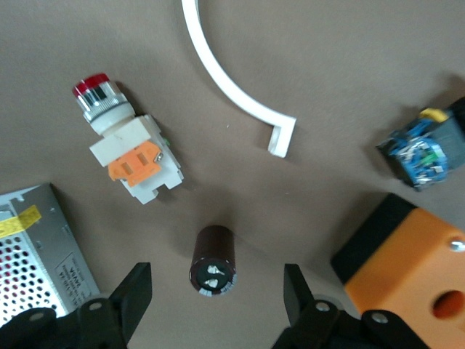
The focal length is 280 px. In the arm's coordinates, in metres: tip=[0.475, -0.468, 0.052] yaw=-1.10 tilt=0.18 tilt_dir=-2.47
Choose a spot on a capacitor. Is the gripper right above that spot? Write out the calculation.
Capacitor: pixel (212, 260)
Spot straight below the gripper: (217, 273)
Error right in the image ~ -0.002 m
Error up in the image ~ 0.009 m
Image right, in the arm's axes = (cos(yaw), sin(yaw)) = (cos(-1.10), sin(-1.10)) = (0.454, -0.891)
Image up, in the arm's axes = (-sin(yaw), cos(yaw)) = (0.891, 0.454)
Move = error right * image right + error up * image up = -0.002 * (0.454, -0.891) + 0.009 * (0.891, 0.454) = (0.007, 0.006) m
Target = tip + move = (0.475, -0.468) + (0.007, 0.006) = (0.482, -0.462) m
Length of the move = sqrt(0.007**2 + 0.006**2) = 0.009 m
Lined up (within 0.02 m)? 0.009 < 0.02, so yes
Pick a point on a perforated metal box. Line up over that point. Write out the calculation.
Perforated metal box: pixel (40, 248)
Spot straight below the gripper: (217, 273)
Error right in the image ~ -0.114 m
Error up in the image ~ 0.014 m
Image right, in the arm's axes = (cos(yaw), sin(yaw)) = (cos(-1.10), sin(-1.10)) = (0.454, -0.891)
Image up, in the arm's axes = (-sin(yaw), cos(yaw)) = (0.891, 0.454)
Move = error right * image right + error up * image up = -0.114 * (0.454, -0.891) + 0.014 * (0.891, 0.454) = (-0.039, 0.108) m
Target = tip + move = (0.475, -0.468) + (-0.039, 0.108) = (0.436, -0.360) m
Length of the move = sqrt((-0.039)**2 + 0.108**2) = 0.115 m
Lined up already (within 0.02 m)? 0.115 >= 0.02, so no
